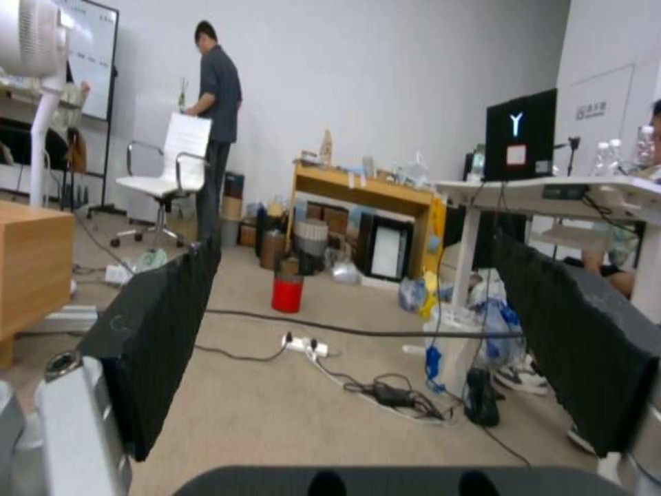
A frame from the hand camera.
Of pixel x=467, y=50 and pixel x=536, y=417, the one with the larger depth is pixel x=467, y=50.
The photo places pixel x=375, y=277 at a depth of 3.1m.
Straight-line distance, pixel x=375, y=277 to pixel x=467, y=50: 2.8m.
